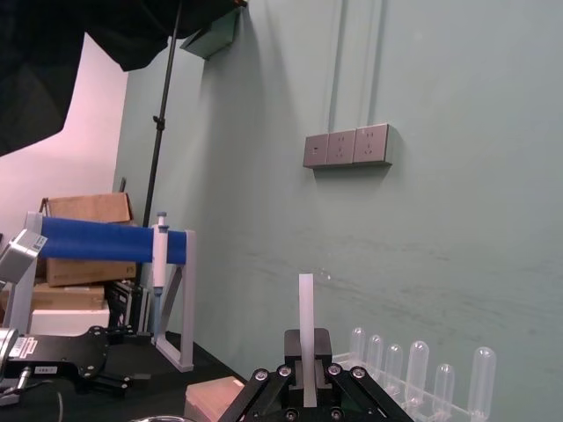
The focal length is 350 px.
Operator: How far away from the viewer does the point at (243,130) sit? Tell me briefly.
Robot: Approximately 1.31 m.
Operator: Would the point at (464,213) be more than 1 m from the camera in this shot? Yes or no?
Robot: no
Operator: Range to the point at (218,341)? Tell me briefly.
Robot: Somewhere near 1.24 m.
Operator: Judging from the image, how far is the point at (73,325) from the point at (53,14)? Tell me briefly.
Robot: They're about 1.25 m apart.
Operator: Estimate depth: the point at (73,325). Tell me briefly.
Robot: Around 1.55 m.
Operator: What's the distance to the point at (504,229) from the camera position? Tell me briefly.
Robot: The camera is 0.62 m from the point at (504,229).
